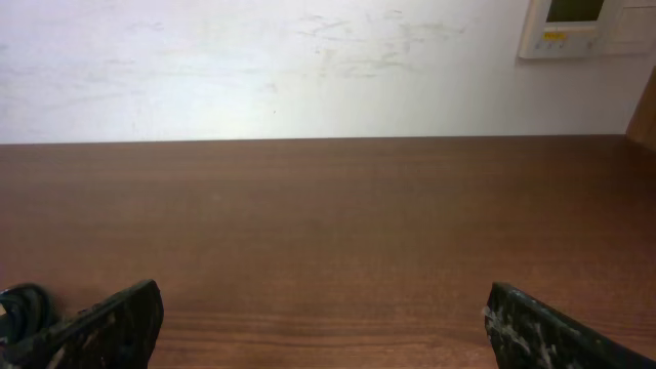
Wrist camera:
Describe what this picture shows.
A gripper's view of a mostly bare brown wooden surface against a scuffed white wall, with a dark coiled item at one edge and a white device mounted on the wall.
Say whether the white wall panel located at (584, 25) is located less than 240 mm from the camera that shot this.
no
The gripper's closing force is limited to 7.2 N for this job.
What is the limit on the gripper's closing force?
The closing force is limited to 7.2 N.
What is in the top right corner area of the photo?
It is a white wall-mounted control unit with a dark screen.
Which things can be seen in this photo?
There is a brown wooden surface, a scuffed white wall, a white wall-mounted device with a dark screen, a dark coiled item and two black gripper fingers.
